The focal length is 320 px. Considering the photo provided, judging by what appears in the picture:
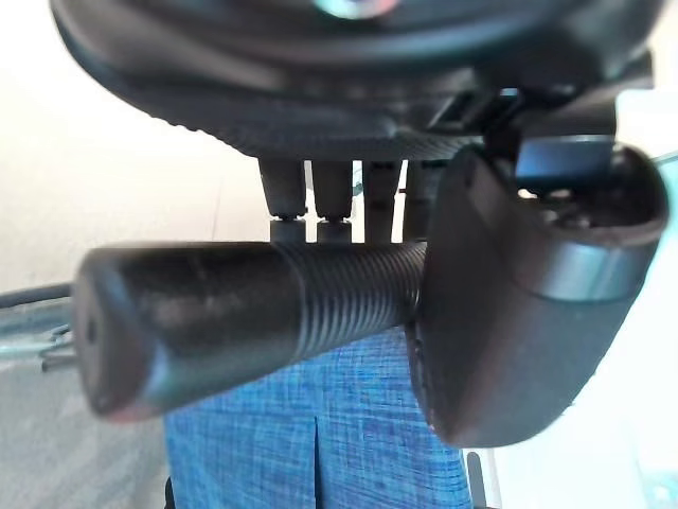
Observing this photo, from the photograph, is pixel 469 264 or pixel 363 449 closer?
pixel 469 264

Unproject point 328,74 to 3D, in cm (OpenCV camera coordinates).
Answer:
(-0.4, -2.6, 4.4)

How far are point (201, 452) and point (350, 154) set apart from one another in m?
0.376

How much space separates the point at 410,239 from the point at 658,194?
81mm

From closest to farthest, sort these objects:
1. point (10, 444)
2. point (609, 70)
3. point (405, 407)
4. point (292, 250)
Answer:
point (609, 70), point (292, 250), point (405, 407), point (10, 444)

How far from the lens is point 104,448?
0.581 m

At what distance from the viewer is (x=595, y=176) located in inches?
2.15

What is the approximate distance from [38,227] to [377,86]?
0.800m

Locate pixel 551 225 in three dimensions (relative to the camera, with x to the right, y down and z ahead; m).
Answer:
(0.029, -0.006, 0.047)

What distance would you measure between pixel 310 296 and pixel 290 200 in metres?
0.076

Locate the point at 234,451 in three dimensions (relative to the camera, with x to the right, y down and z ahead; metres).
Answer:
(-0.116, 0.178, 0.310)

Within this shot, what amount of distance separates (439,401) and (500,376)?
0.070 feet

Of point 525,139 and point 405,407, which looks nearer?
point 525,139

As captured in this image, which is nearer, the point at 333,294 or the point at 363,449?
the point at 333,294

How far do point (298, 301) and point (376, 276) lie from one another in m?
0.023

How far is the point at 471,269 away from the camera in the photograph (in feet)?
0.201

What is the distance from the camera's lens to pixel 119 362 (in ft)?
0.145

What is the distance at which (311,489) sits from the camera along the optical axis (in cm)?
25.5

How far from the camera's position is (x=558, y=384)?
0.207 ft

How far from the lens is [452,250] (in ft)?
0.219

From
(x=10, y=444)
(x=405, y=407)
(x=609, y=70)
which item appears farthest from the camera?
(x=10, y=444)

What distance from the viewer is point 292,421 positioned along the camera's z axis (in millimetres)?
270

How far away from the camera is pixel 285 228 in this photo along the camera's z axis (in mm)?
137
